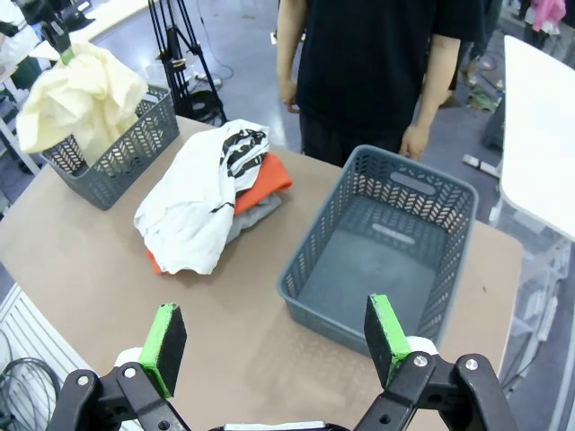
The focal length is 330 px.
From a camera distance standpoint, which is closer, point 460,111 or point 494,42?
point 460,111

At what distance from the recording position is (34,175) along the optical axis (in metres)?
2.01

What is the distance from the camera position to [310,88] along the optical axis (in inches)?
32.22

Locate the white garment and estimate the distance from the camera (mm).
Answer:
[193, 200], 523 mm

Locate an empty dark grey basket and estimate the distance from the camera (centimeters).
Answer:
[382,247], 57.0 centimeters

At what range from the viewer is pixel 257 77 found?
240.3 cm

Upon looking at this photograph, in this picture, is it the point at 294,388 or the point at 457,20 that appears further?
the point at 457,20

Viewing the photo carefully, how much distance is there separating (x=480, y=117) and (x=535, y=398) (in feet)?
6.34

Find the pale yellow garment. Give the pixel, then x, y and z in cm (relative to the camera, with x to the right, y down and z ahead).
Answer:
(79,94), at (-37.7, -23.3, 47.9)

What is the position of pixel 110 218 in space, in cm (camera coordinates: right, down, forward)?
(-38.3, -1.0, 64.3)

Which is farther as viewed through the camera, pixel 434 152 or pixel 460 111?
pixel 460 111

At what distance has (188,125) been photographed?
79.4cm

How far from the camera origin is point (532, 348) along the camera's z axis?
1.19 meters

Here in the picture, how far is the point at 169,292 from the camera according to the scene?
1.795 ft

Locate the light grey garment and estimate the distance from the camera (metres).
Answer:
(253, 216), 0.591 metres

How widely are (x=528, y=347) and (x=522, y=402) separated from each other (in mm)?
279

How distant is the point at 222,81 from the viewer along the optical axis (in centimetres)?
240.8

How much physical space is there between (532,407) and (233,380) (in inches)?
59.26

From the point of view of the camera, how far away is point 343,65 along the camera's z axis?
0.70 metres

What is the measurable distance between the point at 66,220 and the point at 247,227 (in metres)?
0.45

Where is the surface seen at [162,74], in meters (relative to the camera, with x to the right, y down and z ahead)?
(-1.047, -1.244, 2.408)
